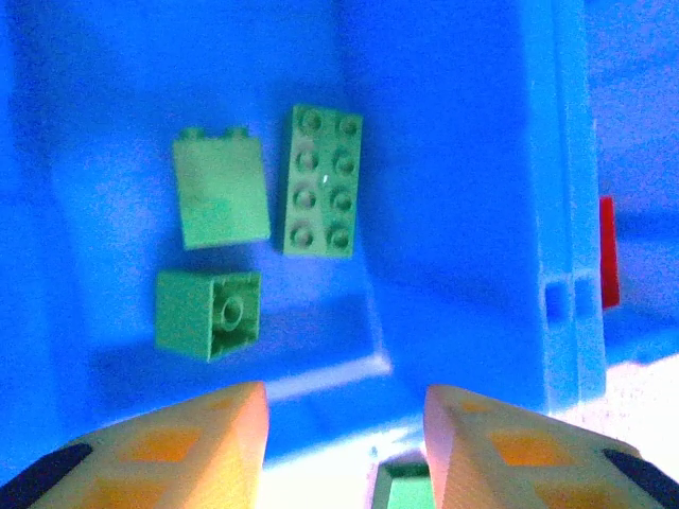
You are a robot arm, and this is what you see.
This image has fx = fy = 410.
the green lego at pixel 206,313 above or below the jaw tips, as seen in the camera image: Above.
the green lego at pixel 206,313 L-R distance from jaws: Left by 5.2 cm.
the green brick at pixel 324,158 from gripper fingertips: 11.3 cm.
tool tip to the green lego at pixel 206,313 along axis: 5.9 cm.
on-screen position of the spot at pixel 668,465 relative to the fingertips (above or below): Below.
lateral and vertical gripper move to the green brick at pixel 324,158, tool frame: Left by 1.0 cm, then up by 2.9 cm.
